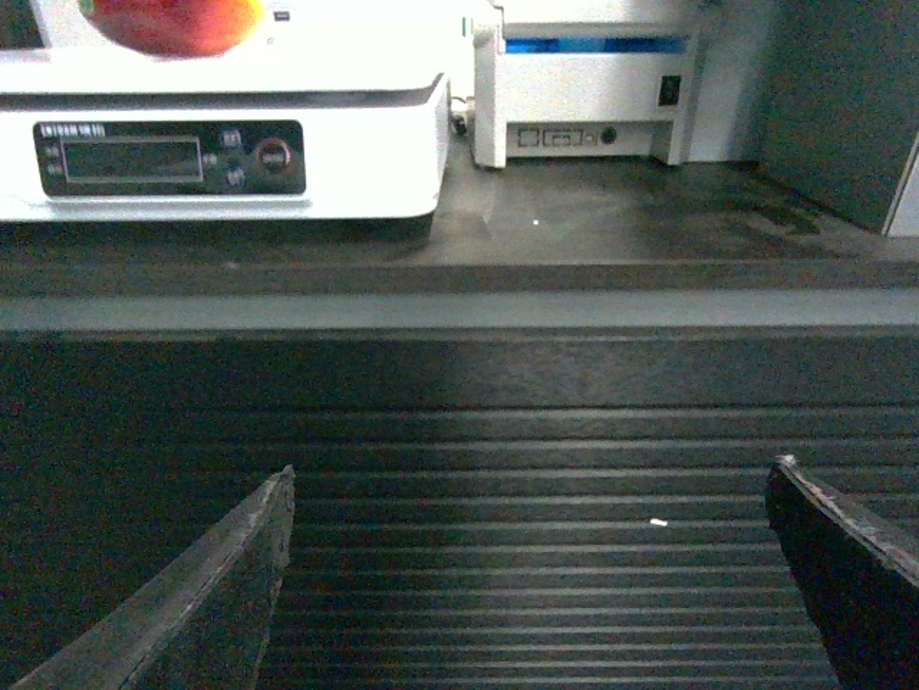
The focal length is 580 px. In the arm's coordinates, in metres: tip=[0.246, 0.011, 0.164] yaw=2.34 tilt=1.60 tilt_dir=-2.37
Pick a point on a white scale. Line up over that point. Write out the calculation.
White scale: pixel (359, 143)
Going straight down, the gripper lands at: (516, 631)
Gap right in the image ≈ -0.069 m
Gap up in the image ≈ 0.222 m
Image right, in the arm's axes = (cos(yaw), sin(yaw)) = (cos(2.34), sin(2.34)) = (-0.696, 0.718)
Image up, in the arm's axes = (-sin(yaw), cos(yaw)) = (-0.718, -0.696)
Move = gap right × image right + gap up × image up = -0.069 × (-0.696, 0.718) + 0.222 × (-0.718, -0.696) = (-0.111, -0.204) m
Goal = tip + move = (0.246, 0.011) + (-0.111, -0.204) = (0.135, -0.193) m
Length of the move = √((-0.111)² + (-0.204)²) = 0.232 m
Lined up before moving (within 0.02 m)? 0.232 ≥ 0.02, so no
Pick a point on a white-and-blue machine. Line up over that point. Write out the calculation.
White-and-blue machine: pixel (588, 79)
Going straight down, the gripper lands at: (516, 631)
Gap right in the image ≈ 0.068 m
Gap up in the image ≈ 0.407 m
Image right, in the arm's axes = (cos(yaw), sin(yaw)) = (cos(2.34), sin(2.34)) = (-0.696, 0.718)
Image up, in the arm's axes = (-sin(yaw), cos(yaw)) = (-0.718, -0.696)
Move = gap right × image right + gap up × image up = 0.068 × (-0.696, 0.718) + 0.407 × (-0.718, -0.696) = (-0.340, -0.234) m
Goal = tip + move = (0.246, 0.011) + (-0.340, -0.234) = (-0.094, -0.223) m
Length of the move = √((-0.340)² + (-0.234)²) = 0.413 m
Lined up before moving (within 0.02 m)? 0.413 ≥ 0.02, so no
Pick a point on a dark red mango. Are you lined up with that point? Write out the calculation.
Dark red mango: pixel (173, 22)
Going straight down, the gripper lands at: (516, 631)
Gap right in the image ≈ -0.190 m
Gap up in the image ≈ 0.306 m
Image right, in the arm's axes = (cos(yaw), sin(yaw)) = (cos(2.34), sin(2.34)) = (-0.696, 0.718)
Image up, in the arm's axes = (-sin(yaw), cos(yaw)) = (-0.718, -0.696)
Move = gap right × image right + gap up × image up = -0.190 × (-0.696, 0.718) + 0.306 × (-0.718, -0.696) = (-0.087, -0.349) m
Goal = tip + move = (0.246, 0.011) + (-0.087, -0.349) = (0.159, -0.338) m
Length of the move = √((-0.087)² + (-0.349)²) = 0.360 m
Lined up (within 0.02 m)? 0.360 ≥ 0.02, so no
